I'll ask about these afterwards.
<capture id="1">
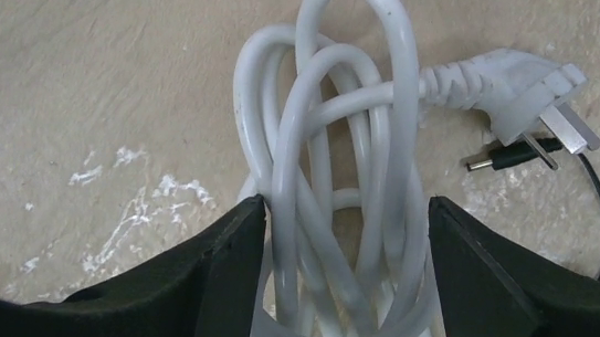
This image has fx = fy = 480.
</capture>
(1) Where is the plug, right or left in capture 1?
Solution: right
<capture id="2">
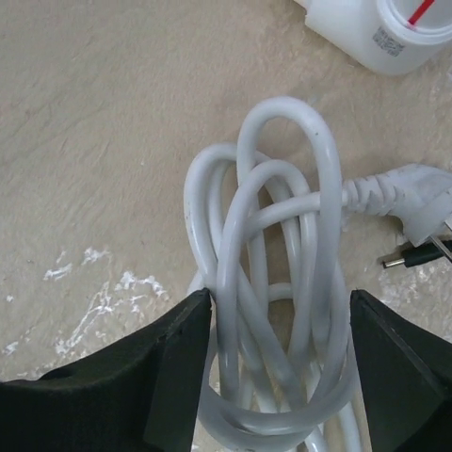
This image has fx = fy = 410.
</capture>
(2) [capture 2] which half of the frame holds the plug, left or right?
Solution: right
